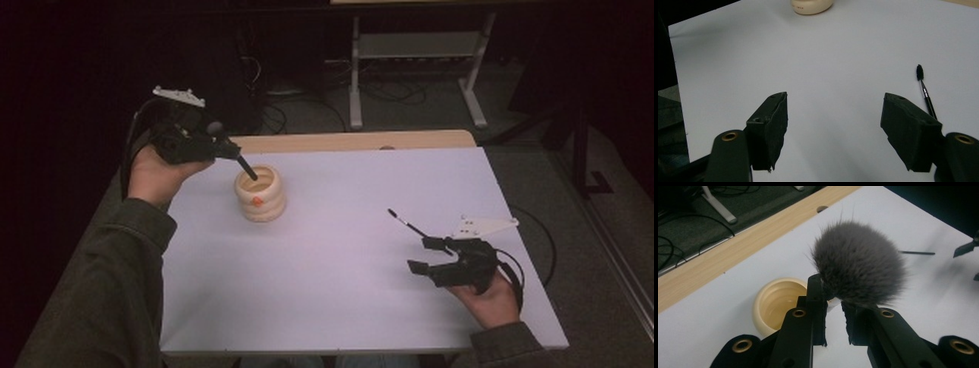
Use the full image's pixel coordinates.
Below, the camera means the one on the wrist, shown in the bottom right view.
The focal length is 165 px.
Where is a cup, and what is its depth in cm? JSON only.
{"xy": [771, 303], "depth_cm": 27.4}
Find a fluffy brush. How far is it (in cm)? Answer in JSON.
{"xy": [859, 263], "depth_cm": 6.8}
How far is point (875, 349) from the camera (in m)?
0.066
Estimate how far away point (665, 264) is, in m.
1.105
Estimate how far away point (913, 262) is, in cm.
43.5
